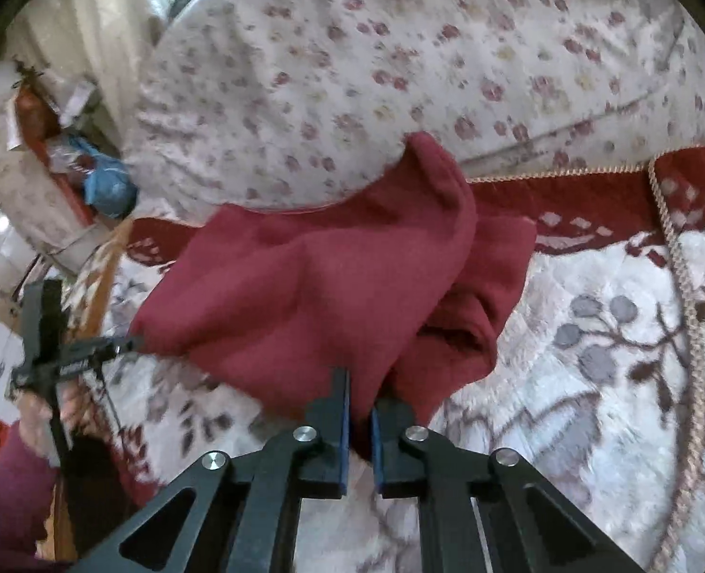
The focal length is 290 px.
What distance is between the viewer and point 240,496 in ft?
0.195

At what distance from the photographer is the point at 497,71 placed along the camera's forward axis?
9.43 inches

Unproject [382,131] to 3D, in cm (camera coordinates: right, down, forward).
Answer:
(3.7, -19.8, 33.5)

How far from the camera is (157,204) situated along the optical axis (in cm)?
66.0

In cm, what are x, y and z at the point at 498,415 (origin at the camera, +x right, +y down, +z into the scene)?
(8.4, 7.3, 14.2)

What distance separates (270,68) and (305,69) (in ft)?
0.222

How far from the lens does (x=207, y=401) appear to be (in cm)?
24.0

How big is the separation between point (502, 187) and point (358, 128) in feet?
0.645

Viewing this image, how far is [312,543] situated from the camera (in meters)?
0.129

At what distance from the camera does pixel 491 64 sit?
24.0 cm

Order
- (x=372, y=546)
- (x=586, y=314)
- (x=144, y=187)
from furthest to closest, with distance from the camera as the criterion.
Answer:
(x=144, y=187), (x=586, y=314), (x=372, y=546)

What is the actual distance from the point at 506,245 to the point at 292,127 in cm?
35.5

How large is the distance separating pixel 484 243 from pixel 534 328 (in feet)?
0.223

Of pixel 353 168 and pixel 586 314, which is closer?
pixel 586 314

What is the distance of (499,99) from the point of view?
25.2 centimetres

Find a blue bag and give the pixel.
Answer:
[105,183]

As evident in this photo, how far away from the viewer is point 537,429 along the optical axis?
0.409 feet

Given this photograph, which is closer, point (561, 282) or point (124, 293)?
point (561, 282)
